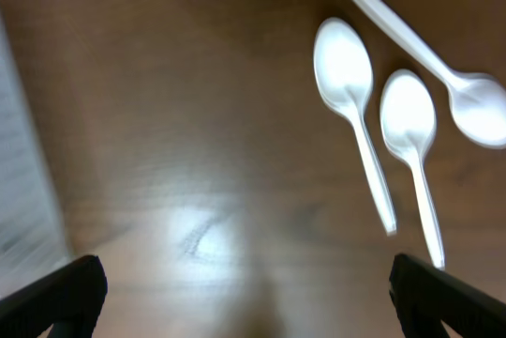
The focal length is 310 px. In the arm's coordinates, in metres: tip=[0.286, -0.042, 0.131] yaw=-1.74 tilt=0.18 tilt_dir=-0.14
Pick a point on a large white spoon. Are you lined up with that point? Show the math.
Large white spoon: pixel (483, 106)
Going straight down, the gripper lands at: (243, 166)
Gap right in the picture ≈ 0.171 m
Gap up in the picture ≈ 0.048 m
Picture right, in the arm's axes = (cos(yaw), sin(yaw)) = (cos(-1.74), sin(-1.74)) = (-0.168, -0.986)
Picture up, in the arm's axes = (-sin(yaw), cos(yaw)) = (0.986, -0.168)
Move = gap right × picture right + gap up × picture up = 0.171 × (-0.168, -0.986) + 0.048 × (0.986, -0.168) = (0.019, -0.177) m
Target = tip + move = (0.286, -0.042) + (0.019, -0.177) = (0.305, -0.219) m
Distance to move = √(0.019² + (-0.177)²) = 0.178 m
Lined up (within 0.02 m)? 0.178 ≥ 0.02, so no
